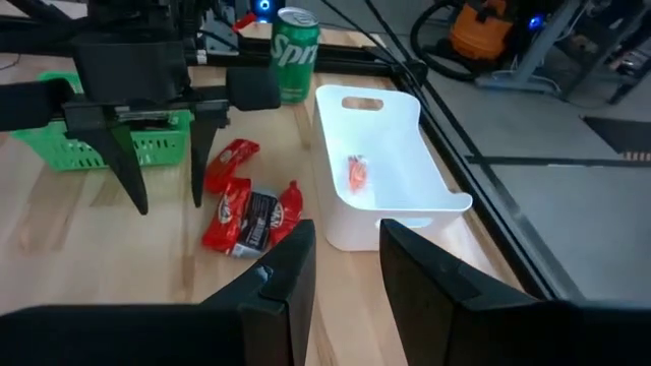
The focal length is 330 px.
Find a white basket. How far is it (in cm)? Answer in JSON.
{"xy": [405, 194], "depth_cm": 41.3}
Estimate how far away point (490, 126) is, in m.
2.203
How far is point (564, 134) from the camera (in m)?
2.311
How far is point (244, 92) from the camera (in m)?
0.248
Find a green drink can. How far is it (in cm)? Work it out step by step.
Position in the image: (295, 35)
Opposite edges: (272, 53), (316, 57)
Apparent span = √((316 − 272)² + (57 − 53)²) = 44 px
Physical span ≈ 5.8 cm
Depth = focal length × physical span ÷ apparent span = 330 × 5.8 ÷ 44 = 43.5 cm
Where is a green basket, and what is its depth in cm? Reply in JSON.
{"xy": [66, 154], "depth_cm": 32.2}
